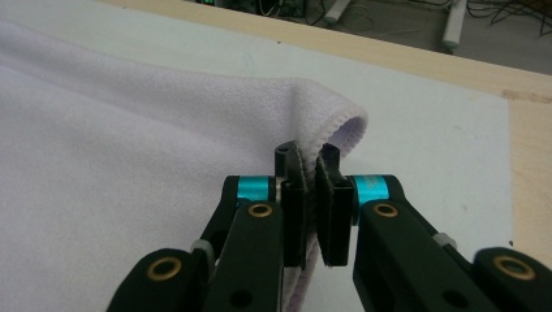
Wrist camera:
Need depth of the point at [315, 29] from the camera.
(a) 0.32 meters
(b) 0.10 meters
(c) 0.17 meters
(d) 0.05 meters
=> a
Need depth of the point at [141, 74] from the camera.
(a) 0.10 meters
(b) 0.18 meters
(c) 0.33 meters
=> b
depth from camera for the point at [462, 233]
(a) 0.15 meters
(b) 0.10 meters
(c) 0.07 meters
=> a
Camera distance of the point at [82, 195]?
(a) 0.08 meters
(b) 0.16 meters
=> b
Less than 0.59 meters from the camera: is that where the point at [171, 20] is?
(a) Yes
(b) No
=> a
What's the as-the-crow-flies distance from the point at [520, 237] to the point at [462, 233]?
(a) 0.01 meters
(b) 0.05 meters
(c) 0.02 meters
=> b
